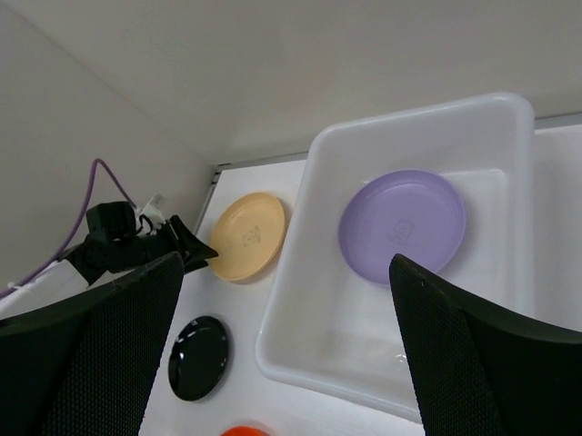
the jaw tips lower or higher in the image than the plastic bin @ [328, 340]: higher
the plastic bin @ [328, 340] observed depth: 0.545m
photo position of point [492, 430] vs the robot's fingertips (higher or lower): lower
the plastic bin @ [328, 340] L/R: right
